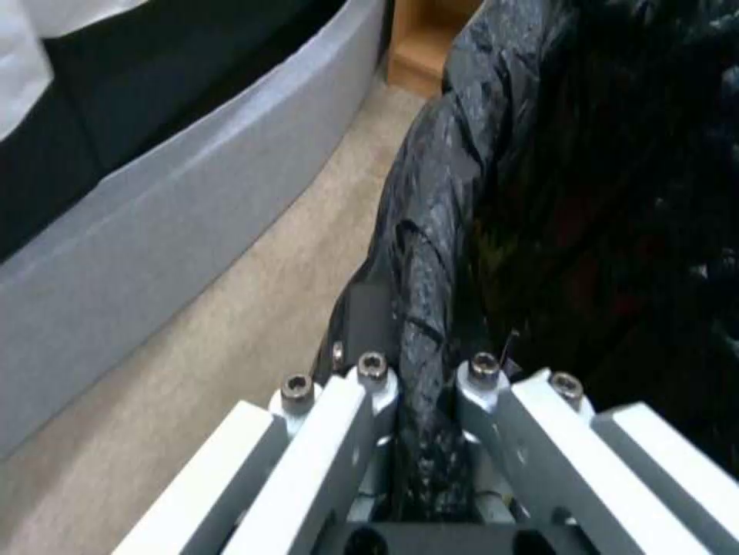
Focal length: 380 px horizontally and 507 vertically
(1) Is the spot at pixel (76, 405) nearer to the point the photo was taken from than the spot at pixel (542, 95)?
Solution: No.
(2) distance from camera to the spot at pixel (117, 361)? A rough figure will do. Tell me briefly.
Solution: 51 cm or so.
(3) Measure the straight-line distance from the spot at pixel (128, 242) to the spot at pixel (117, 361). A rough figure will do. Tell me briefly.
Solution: Looks like 14 cm.
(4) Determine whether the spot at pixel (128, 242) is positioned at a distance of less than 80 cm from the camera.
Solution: Yes.
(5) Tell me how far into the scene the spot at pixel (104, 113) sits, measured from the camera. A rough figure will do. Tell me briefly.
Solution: Roughly 40 cm.
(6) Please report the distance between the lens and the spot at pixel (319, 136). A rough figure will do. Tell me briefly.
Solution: Maybe 71 cm.
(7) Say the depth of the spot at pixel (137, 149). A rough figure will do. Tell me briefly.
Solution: 45 cm.
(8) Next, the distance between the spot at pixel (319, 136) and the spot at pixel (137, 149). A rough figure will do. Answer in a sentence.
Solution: The distance is about 33 cm.
